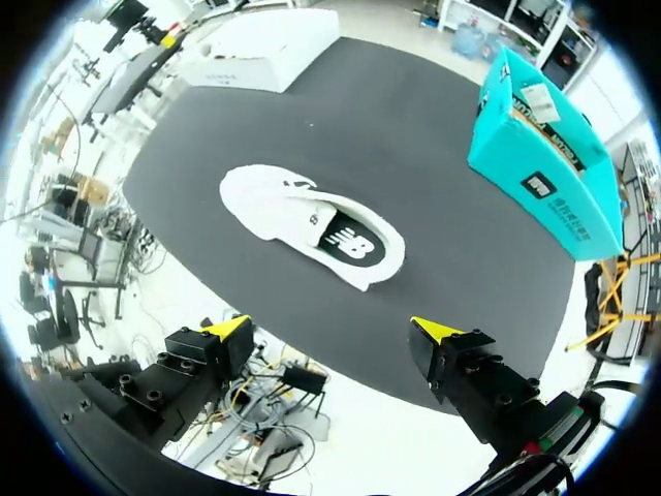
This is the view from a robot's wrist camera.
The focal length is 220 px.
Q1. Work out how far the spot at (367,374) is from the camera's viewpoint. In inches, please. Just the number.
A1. 11.6

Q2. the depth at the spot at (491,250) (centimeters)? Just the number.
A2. 30.2

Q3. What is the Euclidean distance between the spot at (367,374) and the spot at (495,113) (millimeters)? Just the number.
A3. 465

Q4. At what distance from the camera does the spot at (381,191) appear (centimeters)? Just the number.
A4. 33.4

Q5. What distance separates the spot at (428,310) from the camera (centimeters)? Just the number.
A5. 30.1

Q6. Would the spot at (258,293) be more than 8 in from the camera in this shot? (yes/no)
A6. yes

